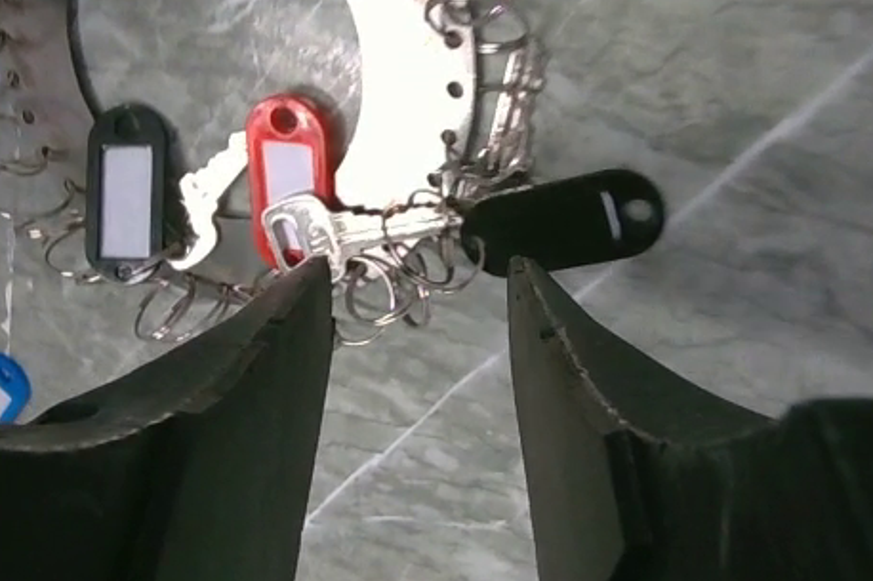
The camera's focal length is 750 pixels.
Q: Along the horizontal axis of the image, is the black tag at (595, 218) left or right of the silver key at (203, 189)?
A: right
Q: The black tag at (595, 218) is where the red tag at (286, 128) has to end up. Which way does it move, left or right?
A: right
Q: Does the width of the black tag at (595, 218) exceed 4 centimeters? (Y/N)
A: N
Q: To put the red tag at (286, 128) at the black tag at (595, 218), which way in the frame must it move? Answer with up or down.
A: down
